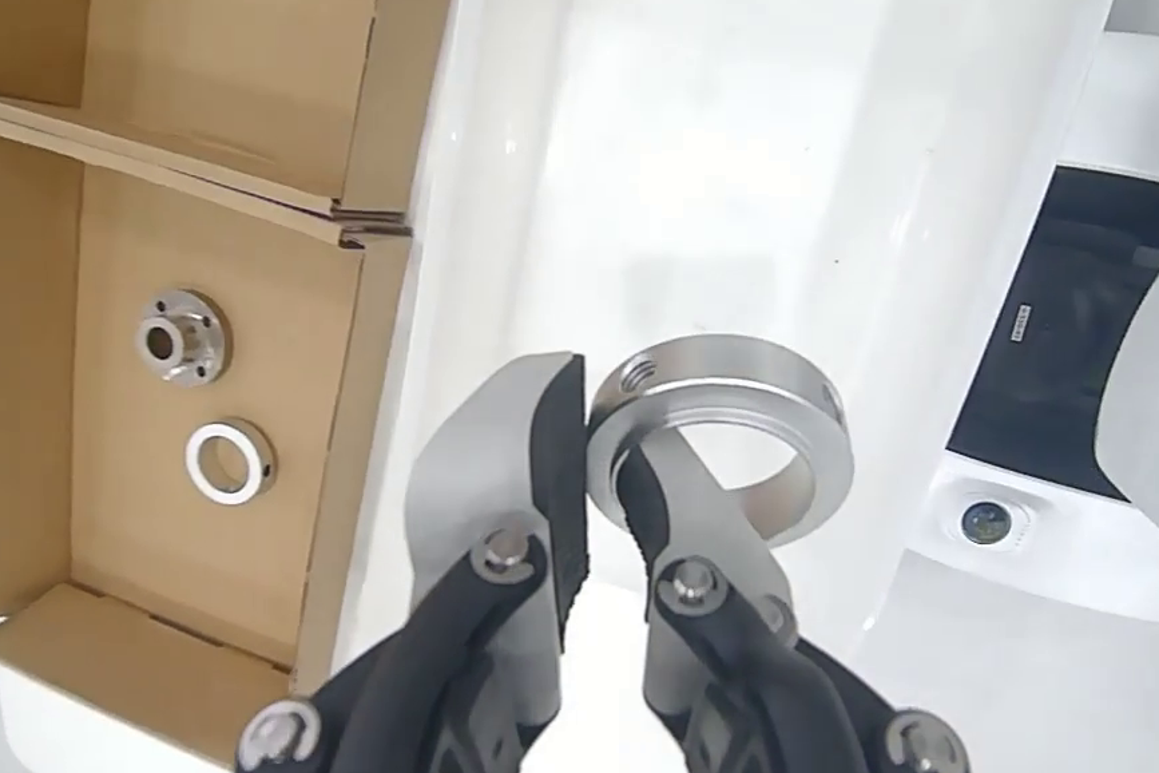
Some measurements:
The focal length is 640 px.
Query: Considering only the small flanged metal hub at (183, 339) and the thick silver metal collar at (739, 363), is the small flanged metal hub at (183, 339) in the background or the foreground?
Result: The background.
Query: From the camera's view, which side of the small flanged metal hub at (183, 339) should you push, left or right, to slide it away from the thick silver metal collar at (739, 363)?
Result: Right.
Query: Making a collage where they overlap and the real depth order is kept, which of the small flanged metal hub at (183, 339) or the thick silver metal collar at (739, 363) goes in front?
Result: The thick silver metal collar.
Query: If the photo were rotated 180 degrees, which side of the thick silver metal collar at (739, 363) would the small flanged metal hub at (183, 339) be on, left or right?
Result: Right.
